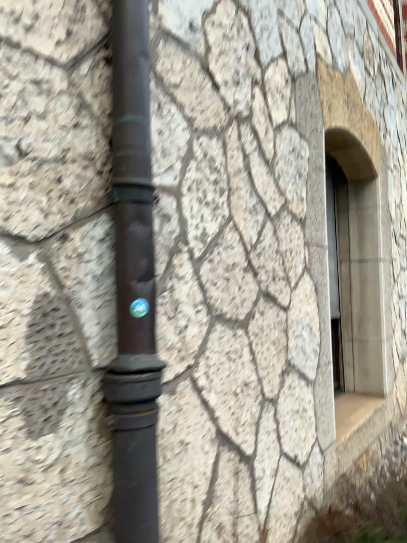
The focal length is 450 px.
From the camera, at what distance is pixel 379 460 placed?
2668 millimetres

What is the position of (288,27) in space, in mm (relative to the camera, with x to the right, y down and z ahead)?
(444, -1233, 2350)

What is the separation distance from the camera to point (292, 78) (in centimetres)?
237

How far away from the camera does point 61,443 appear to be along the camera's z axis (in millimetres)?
1032

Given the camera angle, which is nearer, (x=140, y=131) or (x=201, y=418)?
(x=140, y=131)

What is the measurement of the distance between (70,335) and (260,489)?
1.17 m

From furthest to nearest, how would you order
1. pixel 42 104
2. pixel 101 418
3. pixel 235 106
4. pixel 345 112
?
pixel 345 112 → pixel 235 106 → pixel 101 418 → pixel 42 104

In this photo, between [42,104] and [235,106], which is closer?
[42,104]

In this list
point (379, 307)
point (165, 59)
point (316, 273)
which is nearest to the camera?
point (165, 59)

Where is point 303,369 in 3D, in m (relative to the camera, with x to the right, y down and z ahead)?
(0.50, 0.52, 2.26)

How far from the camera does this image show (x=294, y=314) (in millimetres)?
2227

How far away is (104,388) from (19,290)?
32 cm

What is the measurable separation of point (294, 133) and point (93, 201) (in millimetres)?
1520

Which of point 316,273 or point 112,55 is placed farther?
point 316,273

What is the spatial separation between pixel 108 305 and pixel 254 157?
3.50ft

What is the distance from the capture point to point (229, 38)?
5.96 feet

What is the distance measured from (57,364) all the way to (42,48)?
725mm

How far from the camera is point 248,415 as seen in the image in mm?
1739

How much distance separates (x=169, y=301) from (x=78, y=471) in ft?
1.74

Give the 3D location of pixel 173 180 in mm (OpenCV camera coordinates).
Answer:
(-92, -273, 1450)

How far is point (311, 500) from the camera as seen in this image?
2250 millimetres

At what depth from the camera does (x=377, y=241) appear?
3.75 m

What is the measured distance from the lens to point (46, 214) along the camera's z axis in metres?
1.03
